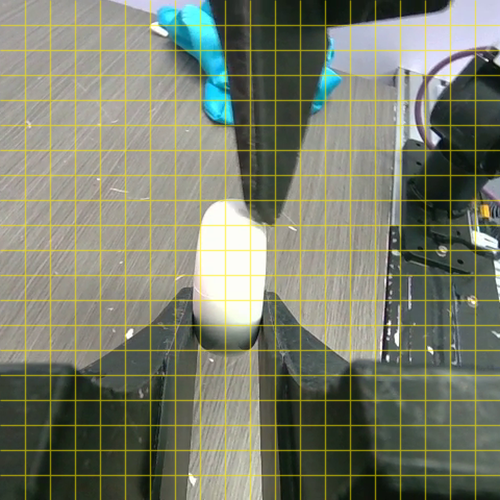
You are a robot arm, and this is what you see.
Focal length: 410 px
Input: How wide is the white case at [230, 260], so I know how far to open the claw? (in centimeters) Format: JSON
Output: {"result_cm": 2.0}
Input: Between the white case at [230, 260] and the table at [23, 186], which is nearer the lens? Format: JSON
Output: {"result": "white case"}
